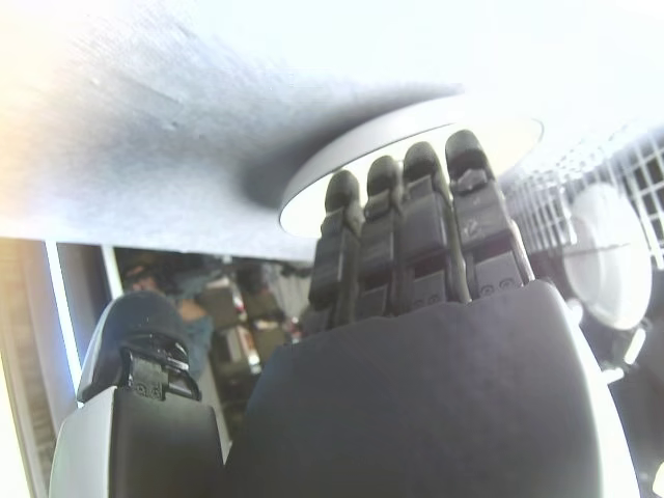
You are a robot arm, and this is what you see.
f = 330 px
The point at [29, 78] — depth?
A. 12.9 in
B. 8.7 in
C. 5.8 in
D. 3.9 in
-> D.
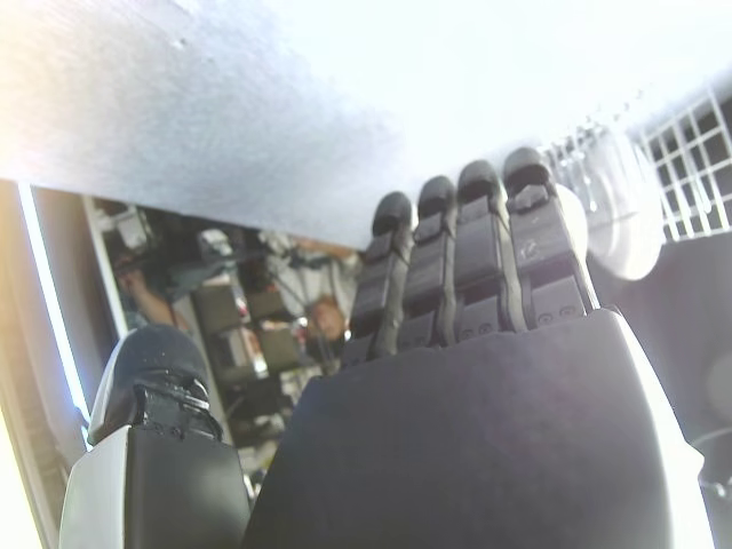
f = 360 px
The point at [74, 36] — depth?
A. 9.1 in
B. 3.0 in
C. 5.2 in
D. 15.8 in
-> C.
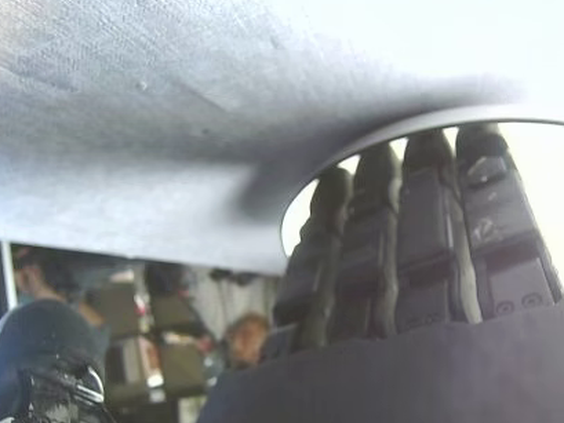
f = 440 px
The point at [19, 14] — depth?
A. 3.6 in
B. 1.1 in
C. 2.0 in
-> A.
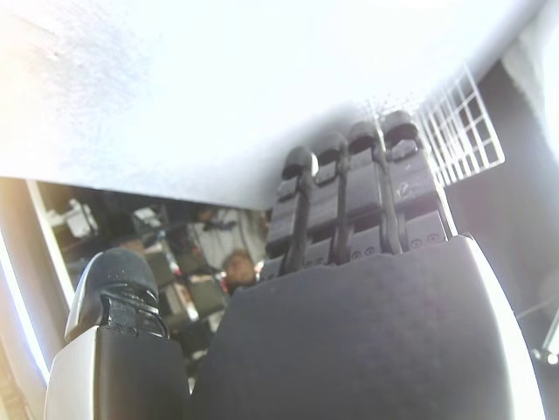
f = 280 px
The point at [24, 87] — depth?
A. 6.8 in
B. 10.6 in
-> A.
